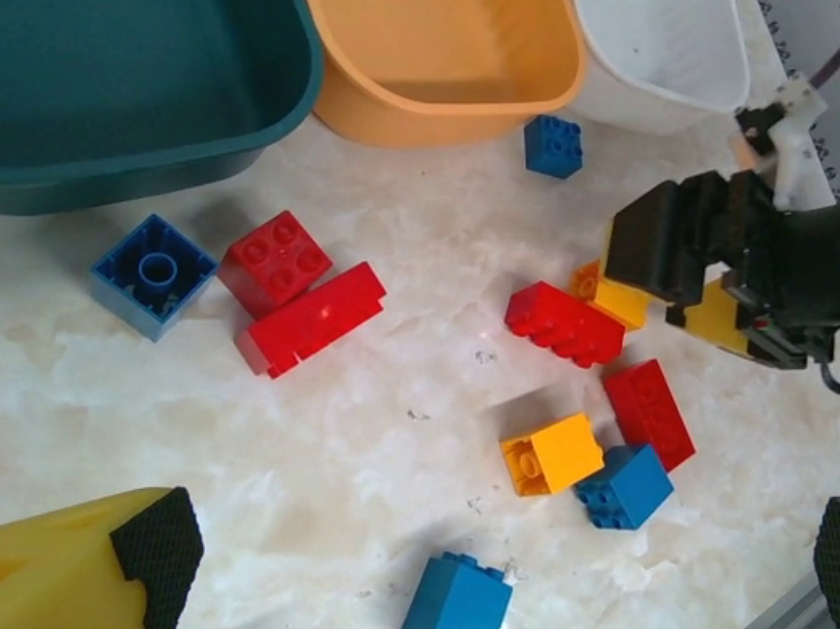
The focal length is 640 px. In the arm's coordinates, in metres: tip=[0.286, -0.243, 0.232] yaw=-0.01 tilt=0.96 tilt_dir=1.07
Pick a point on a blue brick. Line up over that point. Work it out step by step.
Blue brick: at (457, 608)
Where the gripper would land: (218, 524)
Error right in the image ≈ 0.097 m
Error up in the image ≈ -0.034 m
Image right, in the arm's axes = (cos(yaw), sin(yaw)) = (cos(-0.01), sin(-0.01)) = (1.000, -0.010)
Image up, in the arm's axes = (-sin(yaw), cos(yaw)) = (0.010, 1.000)
Move = error right × image right + error up × image up = 0.097 × (1.000, -0.010) + (-0.034) × (0.010, 1.000) = (0.097, -0.035) m
Target = tip + move = (0.286, -0.243) + (0.097, -0.035) = (0.383, -0.278) m
Distance to move = √(0.097² + (-0.035)²) = 0.103 m
Lined up already (within 0.02 m)? 0.103 ≥ 0.02, so no
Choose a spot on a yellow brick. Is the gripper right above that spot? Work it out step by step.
Yellow brick: at (553, 455)
Where the gripper would land: (218, 524)
Error right in the image ≈ 0.150 m
Error up in the image ≈ 0.034 m
Image right, in the arm's axes = (cos(yaw), sin(yaw)) = (cos(-0.01), sin(-0.01)) = (1.000, -0.010)
Image up, in the arm's axes = (-sin(yaw), cos(yaw)) = (0.010, 1.000)
Move = error right × image right + error up × image up = 0.150 × (1.000, -0.010) + 0.034 × (0.010, 1.000) = (0.150, 0.033) m
Target = tip + move = (0.286, -0.243) + (0.150, 0.033) = (0.436, -0.210) m
Distance to move = √(0.150² + 0.033²) = 0.154 m
Lined up (within 0.02 m)? 0.154 ≥ 0.02, so no
